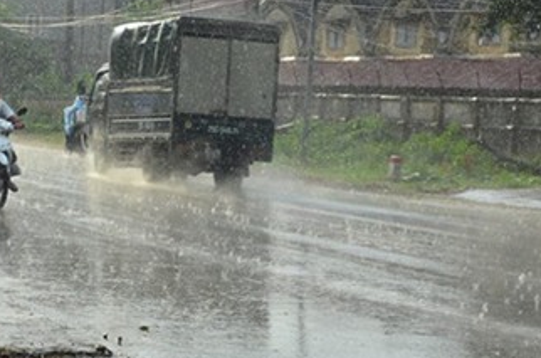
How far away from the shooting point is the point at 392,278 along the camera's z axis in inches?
558

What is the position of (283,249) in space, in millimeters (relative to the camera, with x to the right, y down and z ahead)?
(141, 792, 16588)

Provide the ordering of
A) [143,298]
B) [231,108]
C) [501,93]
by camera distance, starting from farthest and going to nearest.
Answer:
[501,93] → [231,108] → [143,298]

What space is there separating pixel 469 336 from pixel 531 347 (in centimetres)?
52

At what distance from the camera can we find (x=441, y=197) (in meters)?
32.1

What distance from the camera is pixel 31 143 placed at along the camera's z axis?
2119 inches

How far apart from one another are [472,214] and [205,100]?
6.23 metres

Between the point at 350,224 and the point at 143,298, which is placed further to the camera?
the point at 350,224

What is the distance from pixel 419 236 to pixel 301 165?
22853 millimetres

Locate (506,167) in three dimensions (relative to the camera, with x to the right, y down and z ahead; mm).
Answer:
(6071, -297, 38510)

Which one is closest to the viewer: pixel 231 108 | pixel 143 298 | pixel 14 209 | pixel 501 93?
pixel 143 298

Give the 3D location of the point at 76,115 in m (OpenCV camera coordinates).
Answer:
(-5.79, -1.91, 43.89)

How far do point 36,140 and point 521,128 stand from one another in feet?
78.8

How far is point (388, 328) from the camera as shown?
1073cm

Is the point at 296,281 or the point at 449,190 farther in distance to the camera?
the point at 449,190

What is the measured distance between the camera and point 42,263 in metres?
14.2

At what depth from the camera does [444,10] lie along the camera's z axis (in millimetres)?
70776

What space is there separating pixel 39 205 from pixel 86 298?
10356 mm

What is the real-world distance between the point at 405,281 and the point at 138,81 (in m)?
18.1

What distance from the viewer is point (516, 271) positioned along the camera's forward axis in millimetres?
15300

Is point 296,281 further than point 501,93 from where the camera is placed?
No

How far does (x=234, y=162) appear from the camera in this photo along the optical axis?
29487mm

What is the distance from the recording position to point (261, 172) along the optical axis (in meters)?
39.3
